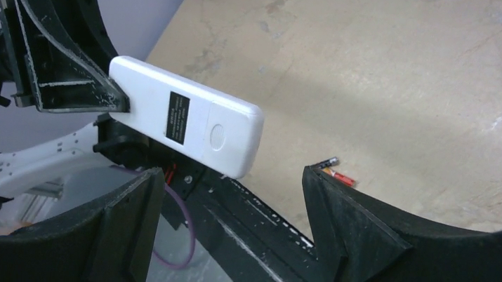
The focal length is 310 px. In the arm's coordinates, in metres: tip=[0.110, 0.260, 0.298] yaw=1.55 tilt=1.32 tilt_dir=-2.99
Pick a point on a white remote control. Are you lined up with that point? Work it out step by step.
White remote control: pixel (206, 123)
Spot straight below the gripper: (369, 227)
Offset right in the image ≈ -0.039 m
Offset up in the image ≈ 0.045 m
Image right, in the arm's axes = (cos(yaw), sin(yaw)) = (cos(1.55), sin(1.55)) = (0.021, 1.000)
Image up, in the arm's axes = (-sin(yaw), cos(yaw)) = (-1.000, 0.021)
Move = offset right * image right + offset up * image up = -0.039 * (0.021, 1.000) + 0.045 * (-1.000, 0.021) = (-0.046, -0.038) m
New position = tip + move = (0.110, 0.260) + (-0.046, -0.038) = (0.064, 0.222) m
Distance to move = sqrt((-0.046)^2 + (-0.038)^2) = 0.060 m
Lined up (within 0.02 m)? 0.060 >= 0.02, so no
